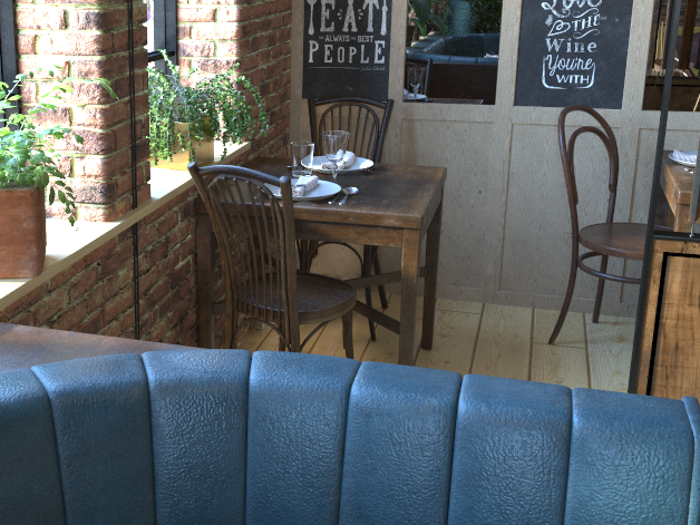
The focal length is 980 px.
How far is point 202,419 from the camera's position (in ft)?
5.41

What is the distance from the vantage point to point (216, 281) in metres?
3.57

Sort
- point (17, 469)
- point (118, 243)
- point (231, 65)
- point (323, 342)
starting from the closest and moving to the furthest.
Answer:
point (17, 469)
point (118, 243)
point (231, 65)
point (323, 342)

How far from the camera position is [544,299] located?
4.49 m

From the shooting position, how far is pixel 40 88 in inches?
97.7

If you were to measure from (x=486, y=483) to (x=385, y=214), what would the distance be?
1.60 metres

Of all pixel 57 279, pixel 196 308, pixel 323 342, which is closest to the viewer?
pixel 57 279

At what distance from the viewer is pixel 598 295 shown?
428 cm

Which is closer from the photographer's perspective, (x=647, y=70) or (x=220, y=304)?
(x=220, y=304)

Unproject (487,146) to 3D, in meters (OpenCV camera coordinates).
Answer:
(0.57, -0.50, 4.34)

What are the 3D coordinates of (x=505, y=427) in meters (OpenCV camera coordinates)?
(0.24, 0.25, 1.60)

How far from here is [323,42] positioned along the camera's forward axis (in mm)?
4337

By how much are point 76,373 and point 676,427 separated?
0.94 m

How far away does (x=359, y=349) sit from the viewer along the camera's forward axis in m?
3.96

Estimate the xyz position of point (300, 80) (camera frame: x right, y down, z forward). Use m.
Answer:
(-0.22, -0.81, 4.40)

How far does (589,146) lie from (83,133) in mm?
2434

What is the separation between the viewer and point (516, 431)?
160cm

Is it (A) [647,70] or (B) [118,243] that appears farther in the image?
(A) [647,70]

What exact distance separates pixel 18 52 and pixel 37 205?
2.05 ft

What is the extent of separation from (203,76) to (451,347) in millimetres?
1446

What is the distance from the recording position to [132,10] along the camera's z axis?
8.39ft

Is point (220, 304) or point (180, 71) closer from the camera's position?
point (220, 304)

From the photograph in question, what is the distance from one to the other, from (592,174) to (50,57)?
2.55 m
